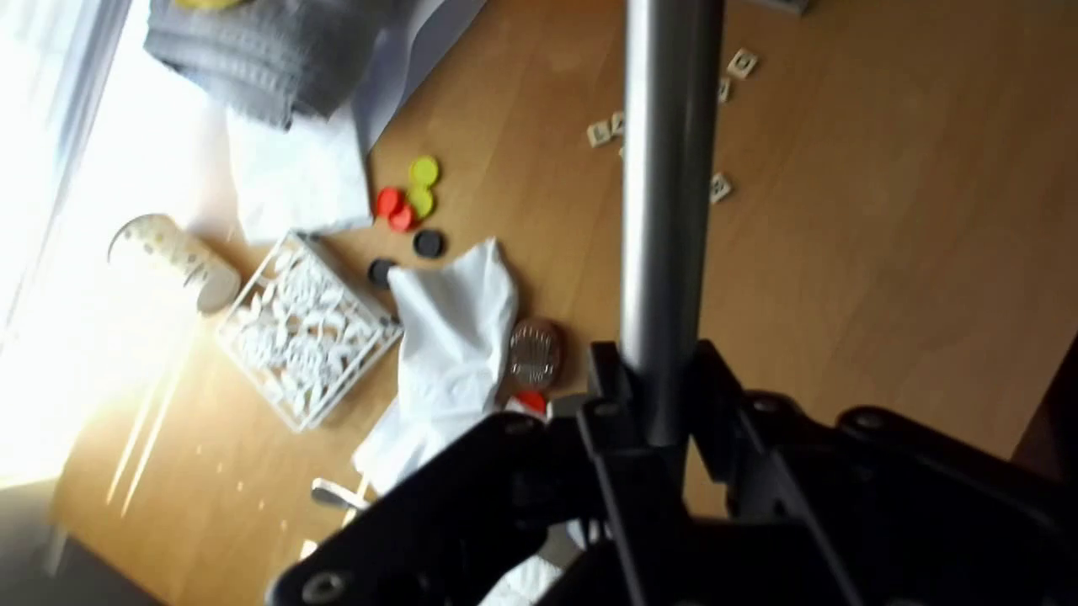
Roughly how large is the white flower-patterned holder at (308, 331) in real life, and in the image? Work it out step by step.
Physical size ≈ 15.7 cm
Edge pixels: (250, 280), (354, 384)
Size in the image = √((354 - 250)² + (384 - 280)²) = 147 px
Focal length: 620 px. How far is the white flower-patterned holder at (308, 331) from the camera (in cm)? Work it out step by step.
Distance = focal length × physical size / size in the image = 620 × 15.7 / 147 = 66.2 cm
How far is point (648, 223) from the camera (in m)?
0.140
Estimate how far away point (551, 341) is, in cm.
57.1
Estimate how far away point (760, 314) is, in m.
0.535
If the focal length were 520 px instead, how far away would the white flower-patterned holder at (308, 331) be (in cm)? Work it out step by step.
Distance = focal length × physical size / size in the image = 520 × 15.7 / 147 = 55.5 cm
